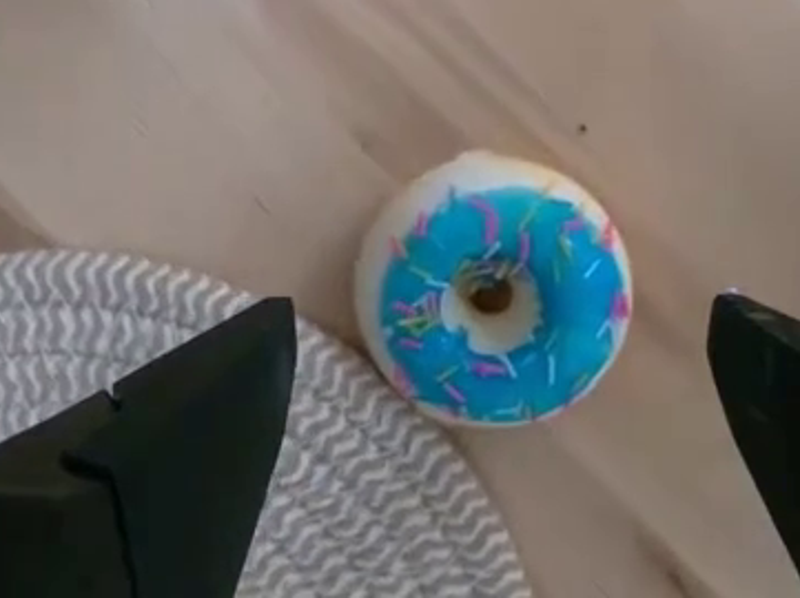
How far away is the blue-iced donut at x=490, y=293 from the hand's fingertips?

~2.1 centimeters

